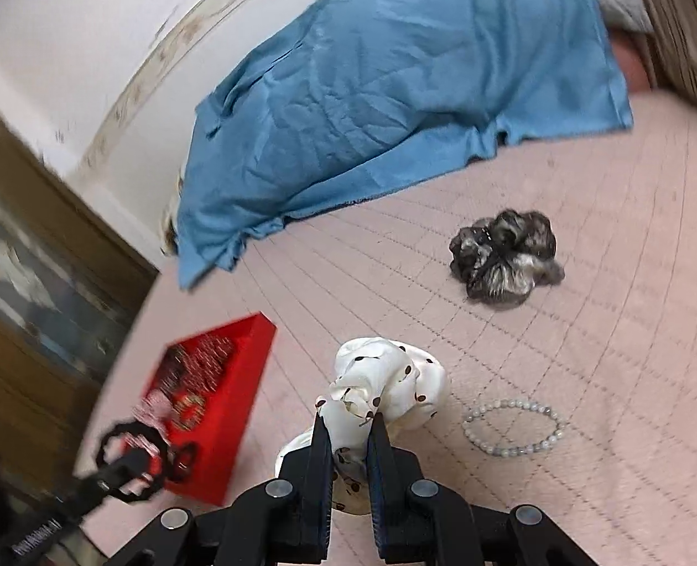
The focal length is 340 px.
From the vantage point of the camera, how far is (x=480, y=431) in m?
0.208

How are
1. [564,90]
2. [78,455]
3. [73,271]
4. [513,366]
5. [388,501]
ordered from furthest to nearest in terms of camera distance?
[73,271]
[78,455]
[564,90]
[513,366]
[388,501]

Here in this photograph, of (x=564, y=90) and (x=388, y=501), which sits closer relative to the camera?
(x=388, y=501)

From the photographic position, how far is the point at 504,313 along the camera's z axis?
0.267m

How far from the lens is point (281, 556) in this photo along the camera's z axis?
0.056 meters

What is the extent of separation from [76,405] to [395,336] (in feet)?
3.879

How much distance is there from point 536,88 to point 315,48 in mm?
382

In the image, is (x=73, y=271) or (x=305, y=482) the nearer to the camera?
(x=305, y=482)

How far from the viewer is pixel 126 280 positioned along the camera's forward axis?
1.182m

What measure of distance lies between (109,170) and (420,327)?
52.83 inches

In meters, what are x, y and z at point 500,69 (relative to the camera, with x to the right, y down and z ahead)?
(0.228, -0.336, 0.408)

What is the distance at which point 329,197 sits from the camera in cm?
59.4

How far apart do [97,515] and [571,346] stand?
0.726 metres

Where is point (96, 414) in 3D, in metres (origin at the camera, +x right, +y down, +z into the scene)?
(-0.651, 0.310, 0.647)

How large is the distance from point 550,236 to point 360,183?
358 mm

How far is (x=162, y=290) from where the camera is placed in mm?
846

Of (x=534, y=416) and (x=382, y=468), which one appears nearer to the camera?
(x=382, y=468)

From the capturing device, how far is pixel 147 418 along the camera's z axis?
0.396 metres

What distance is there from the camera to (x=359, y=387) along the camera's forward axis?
0.381 feet

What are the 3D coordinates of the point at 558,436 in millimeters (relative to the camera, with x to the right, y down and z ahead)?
(138, 94, 173)

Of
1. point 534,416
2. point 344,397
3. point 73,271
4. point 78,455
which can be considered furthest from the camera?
point 73,271

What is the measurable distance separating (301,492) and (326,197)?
567 millimetres

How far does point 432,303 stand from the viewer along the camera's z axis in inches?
12.56
